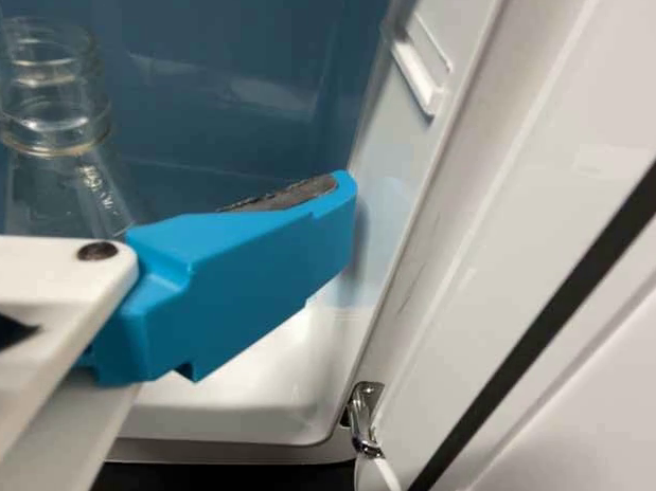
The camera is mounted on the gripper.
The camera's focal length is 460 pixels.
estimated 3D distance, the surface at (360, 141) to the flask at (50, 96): 0.111 m
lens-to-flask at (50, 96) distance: 0.145 m
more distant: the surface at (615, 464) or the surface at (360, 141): the surface at (360, 141)
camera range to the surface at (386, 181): 0.153 m
